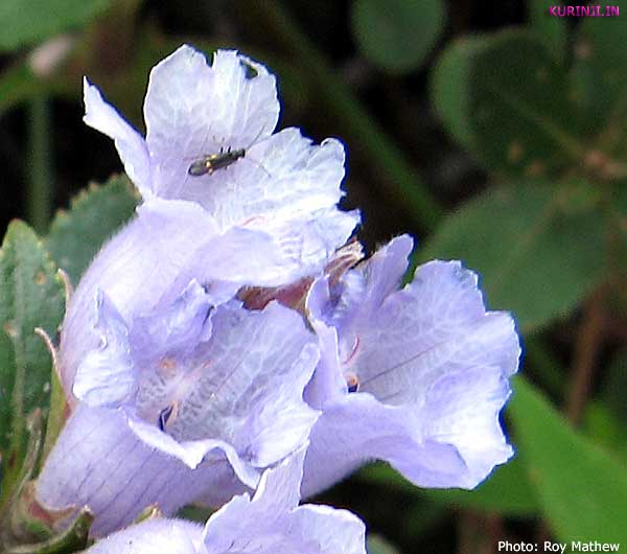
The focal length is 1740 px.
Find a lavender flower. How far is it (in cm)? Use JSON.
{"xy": [210, 206], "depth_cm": 14.7}
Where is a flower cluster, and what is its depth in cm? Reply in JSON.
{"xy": [258, 335], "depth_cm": 13.4}
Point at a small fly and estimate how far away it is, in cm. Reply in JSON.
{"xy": [223, 159], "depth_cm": 14.4}
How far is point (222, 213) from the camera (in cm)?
14.5
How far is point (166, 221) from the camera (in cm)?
13.4
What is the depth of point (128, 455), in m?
0.137
